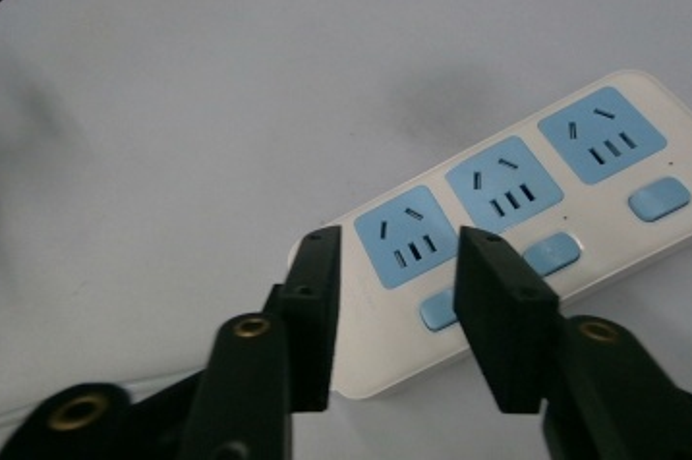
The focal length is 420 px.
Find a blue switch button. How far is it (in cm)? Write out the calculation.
Location: (663, 196)
Endpoints: (635, 211), (683, 187)
Span in pixels = sqrt((683 - 635)^2 + (211 - 187)^2) = 54 px
Actual span ≈ 1.8 cm
Distance from the camera = focal length * actual span / span in pixels = 420 * 1.8 / 54 = 14.0 cm
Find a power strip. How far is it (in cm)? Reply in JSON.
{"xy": [609, 178], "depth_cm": 15.4}
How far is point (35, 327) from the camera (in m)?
0.24
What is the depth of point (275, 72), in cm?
26.0
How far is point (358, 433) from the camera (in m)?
0.17
